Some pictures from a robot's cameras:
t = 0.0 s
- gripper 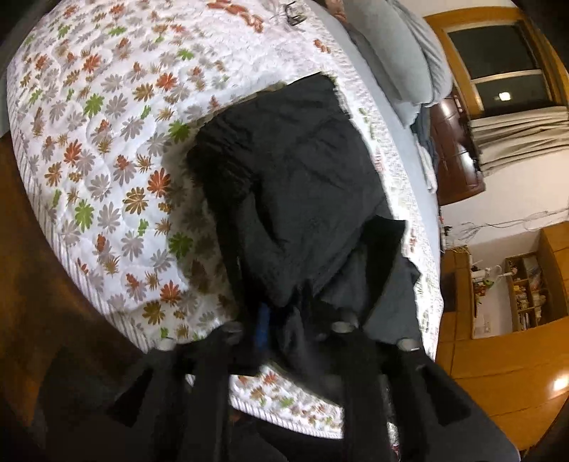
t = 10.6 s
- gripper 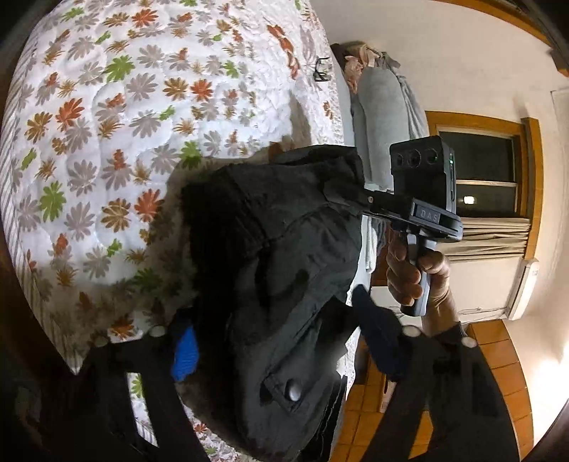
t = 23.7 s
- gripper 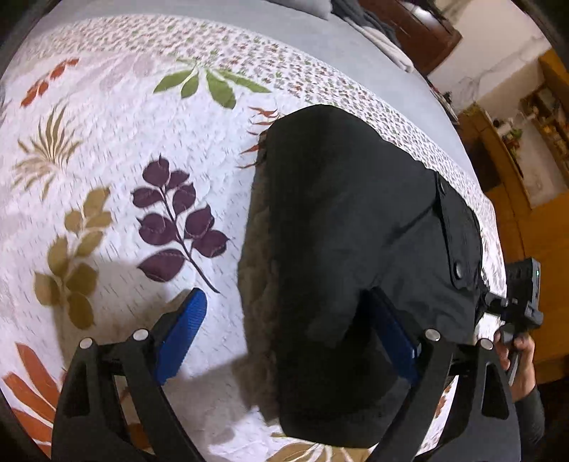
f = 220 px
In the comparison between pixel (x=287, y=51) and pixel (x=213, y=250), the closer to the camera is pixel (x=213, y=250).
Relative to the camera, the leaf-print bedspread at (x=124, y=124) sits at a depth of 0.127 metres.
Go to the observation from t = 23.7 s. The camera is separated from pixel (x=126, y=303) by 0.096 metres.
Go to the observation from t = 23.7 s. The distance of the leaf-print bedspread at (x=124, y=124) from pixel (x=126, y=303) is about 0.141 metres.
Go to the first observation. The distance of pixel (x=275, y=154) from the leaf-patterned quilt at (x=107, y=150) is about 0.090 metres.
